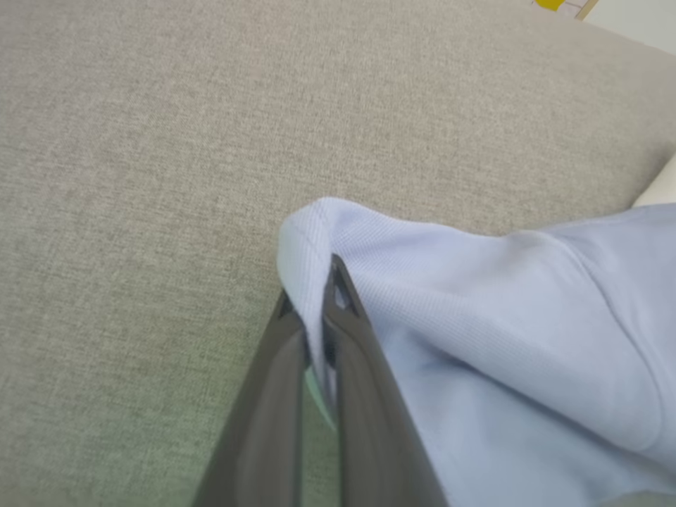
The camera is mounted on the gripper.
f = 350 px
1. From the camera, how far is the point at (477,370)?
12.7 cm.
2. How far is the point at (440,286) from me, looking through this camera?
12.6 cm.
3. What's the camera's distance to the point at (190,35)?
17.1 cm.
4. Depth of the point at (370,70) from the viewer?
18.2 cm.
